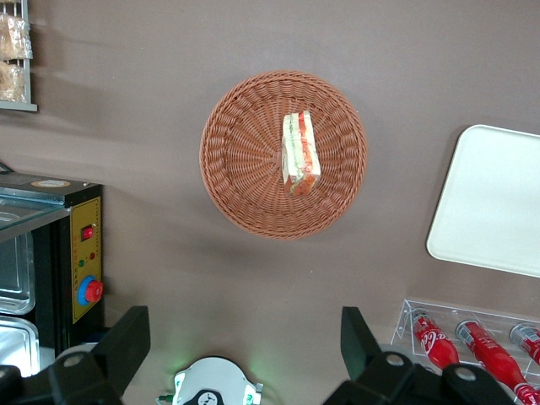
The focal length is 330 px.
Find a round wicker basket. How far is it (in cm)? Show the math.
Position in the image: (244, 198)
Endpoints: (202, 134), (364, 174)
Apparent size = √((364 - 202)² + (174 - 134)²) = 167 px
Real size ≈ 29.1 cm
Depth = focal length · real size / apparent size = 330 · 29.1 / 167 = 57.5 cm
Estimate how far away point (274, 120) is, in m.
0.603
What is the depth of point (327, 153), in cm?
60.8
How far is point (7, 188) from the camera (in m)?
0.548
